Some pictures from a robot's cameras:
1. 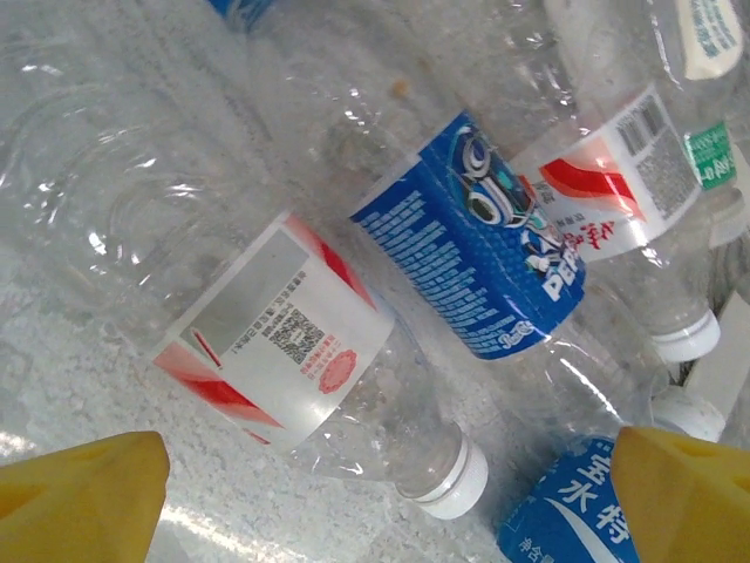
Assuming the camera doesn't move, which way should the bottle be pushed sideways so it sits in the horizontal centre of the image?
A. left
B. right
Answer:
A
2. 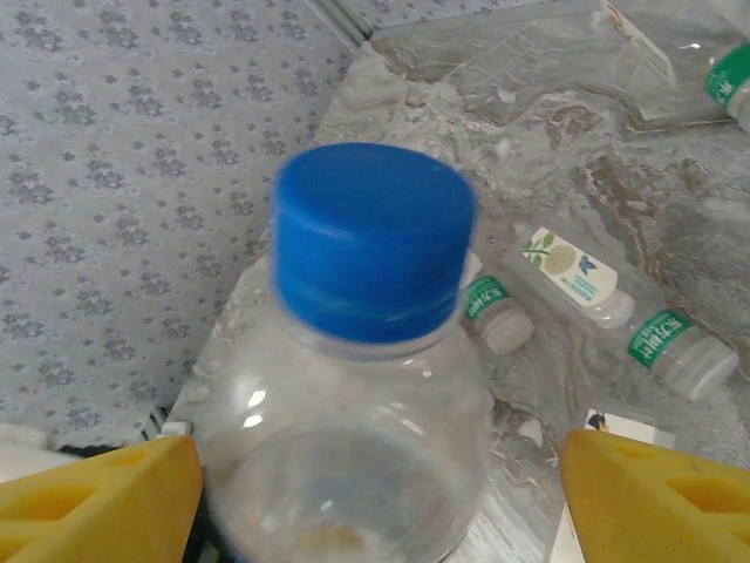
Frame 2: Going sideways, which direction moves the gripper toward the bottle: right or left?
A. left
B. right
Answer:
B
